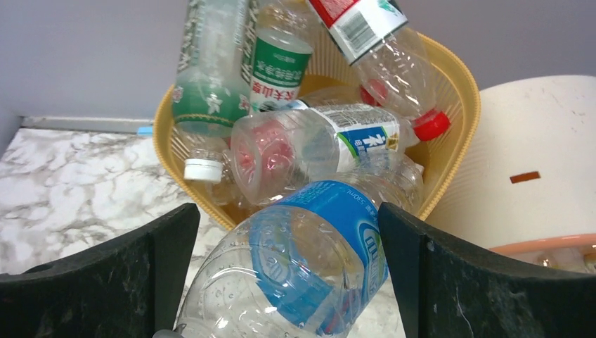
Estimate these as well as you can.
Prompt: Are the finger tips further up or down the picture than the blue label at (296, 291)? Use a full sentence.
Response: The finger tips are further up in the picture.

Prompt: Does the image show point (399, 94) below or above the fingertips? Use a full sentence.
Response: Point (399, 94) appears above the fingertips in the image.

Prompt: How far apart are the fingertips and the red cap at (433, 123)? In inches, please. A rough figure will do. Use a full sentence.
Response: The red cap at (433, 123) lies roughly 8 inches from the fingertips.

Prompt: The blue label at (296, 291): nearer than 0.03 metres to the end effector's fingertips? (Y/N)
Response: N.

